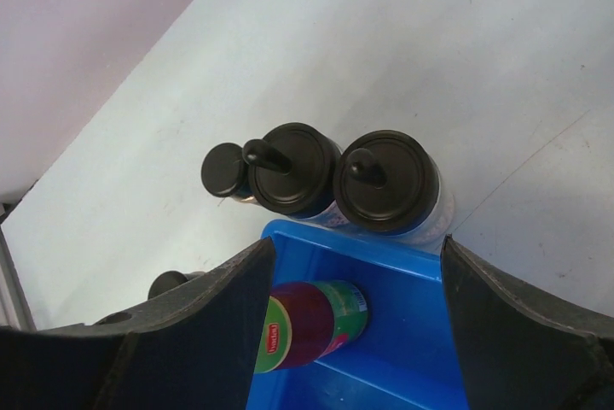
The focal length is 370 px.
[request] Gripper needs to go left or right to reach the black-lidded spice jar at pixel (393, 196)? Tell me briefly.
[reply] right
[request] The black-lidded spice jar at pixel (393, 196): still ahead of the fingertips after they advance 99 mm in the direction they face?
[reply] no
